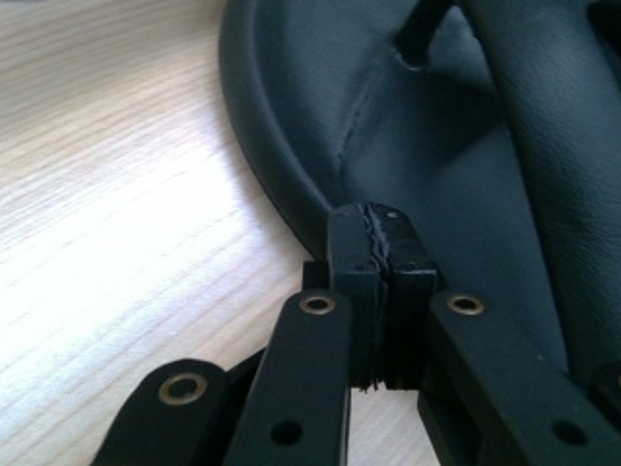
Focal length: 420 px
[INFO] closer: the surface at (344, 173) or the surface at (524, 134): the surface at (524, 134)
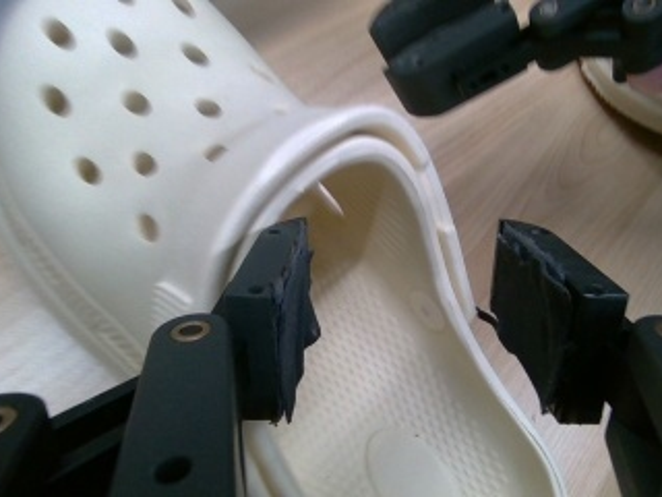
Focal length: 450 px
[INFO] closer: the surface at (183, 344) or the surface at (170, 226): the surface at (183, 344)
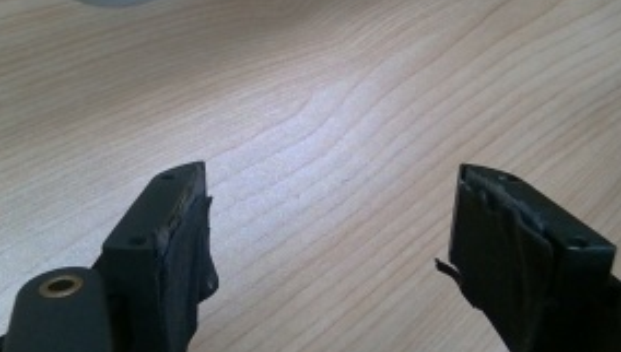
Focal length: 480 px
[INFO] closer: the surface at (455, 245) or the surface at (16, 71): the surface at (455, 245)
